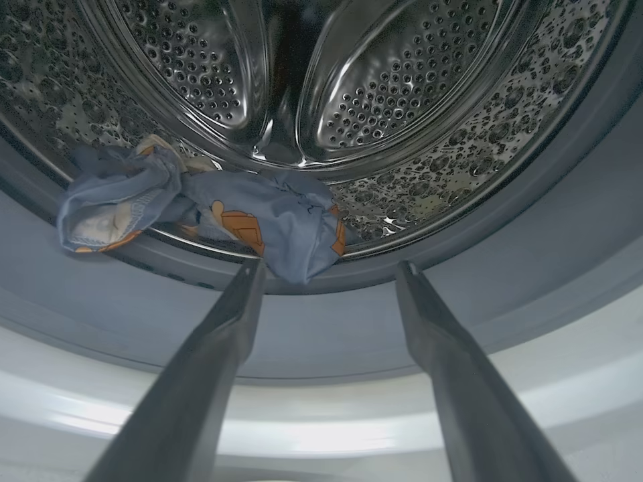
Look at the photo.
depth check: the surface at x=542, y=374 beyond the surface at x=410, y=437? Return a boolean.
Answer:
false
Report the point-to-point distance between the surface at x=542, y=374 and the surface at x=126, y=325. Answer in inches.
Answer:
9.1in
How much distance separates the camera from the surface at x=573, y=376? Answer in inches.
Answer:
6.3in
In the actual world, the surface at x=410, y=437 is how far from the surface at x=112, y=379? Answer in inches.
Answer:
7.5in
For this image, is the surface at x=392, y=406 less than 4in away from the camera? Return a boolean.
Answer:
false
